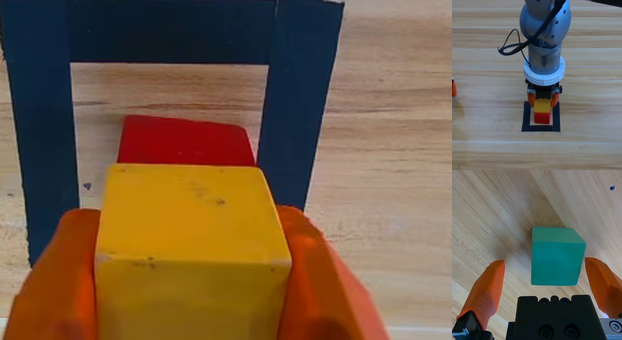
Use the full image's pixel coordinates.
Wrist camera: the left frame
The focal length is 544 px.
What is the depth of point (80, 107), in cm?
17.7
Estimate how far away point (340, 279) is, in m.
0.11
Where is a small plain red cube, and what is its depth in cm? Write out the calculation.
Position in the image: (187, 142)
Endpoints: (122, 139), (249, 142)
Span in the image = √((249 − 122)² + (142 − 139)²) = 127 px
Real span ≈ 4.1 cm
Distance = focal length × real span / span in the image = 544 × 4.1 / 127 = 17.6 cm
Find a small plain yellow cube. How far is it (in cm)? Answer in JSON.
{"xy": [191, 244], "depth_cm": 11.7}
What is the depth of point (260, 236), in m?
0.12
